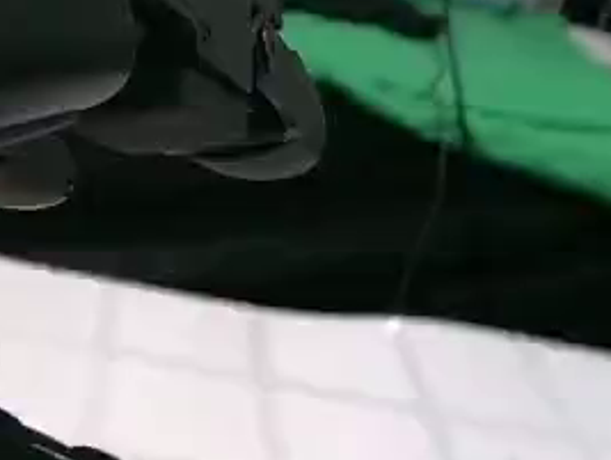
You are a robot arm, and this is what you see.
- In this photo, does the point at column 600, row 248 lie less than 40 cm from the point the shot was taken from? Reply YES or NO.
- NO
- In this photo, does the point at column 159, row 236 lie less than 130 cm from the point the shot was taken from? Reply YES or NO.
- YES
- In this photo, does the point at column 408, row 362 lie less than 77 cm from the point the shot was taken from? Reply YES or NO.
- YES
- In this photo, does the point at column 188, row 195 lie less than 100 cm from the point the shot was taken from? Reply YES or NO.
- YES
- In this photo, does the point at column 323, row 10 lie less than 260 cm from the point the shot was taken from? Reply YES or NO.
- YES
